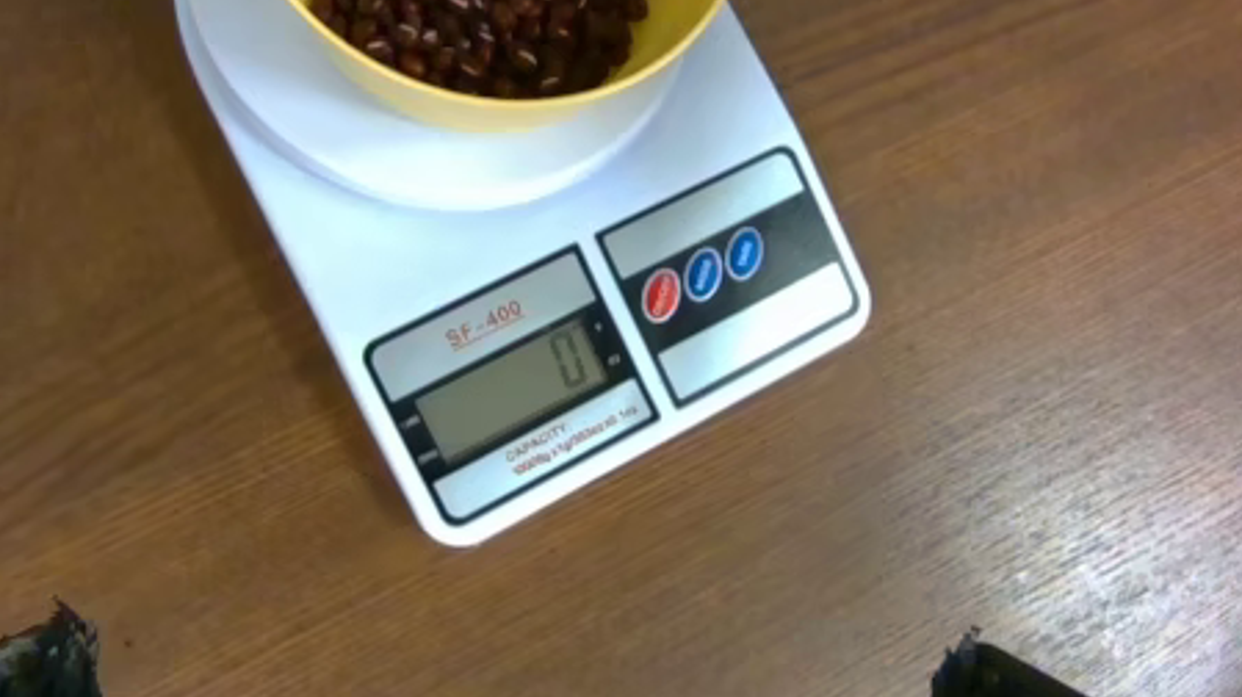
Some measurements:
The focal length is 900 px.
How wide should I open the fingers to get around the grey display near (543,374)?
1.8cm.

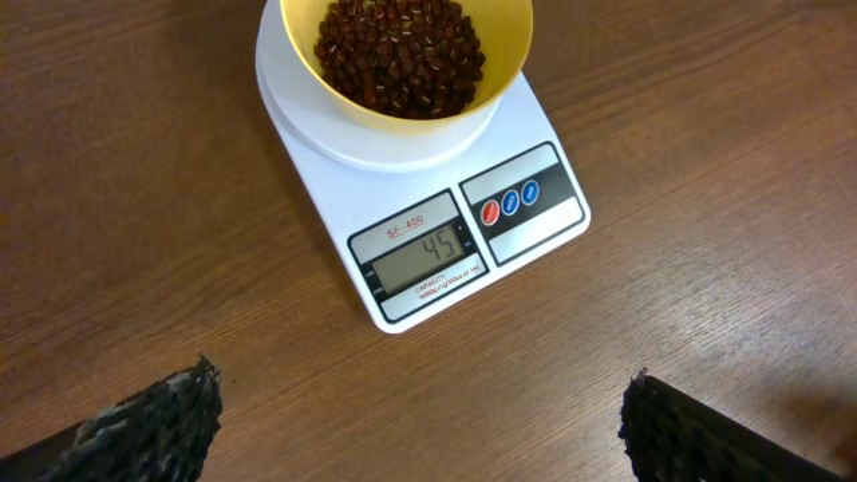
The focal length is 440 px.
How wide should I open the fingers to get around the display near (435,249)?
1.9cm.

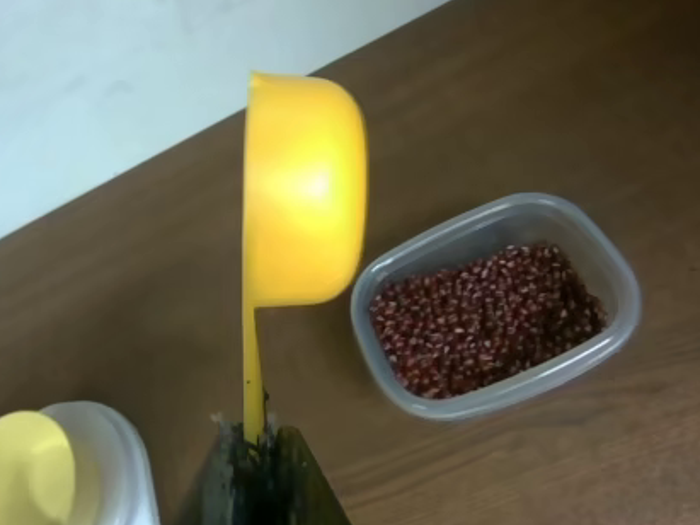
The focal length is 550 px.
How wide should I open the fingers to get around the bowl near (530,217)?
16.3cm.

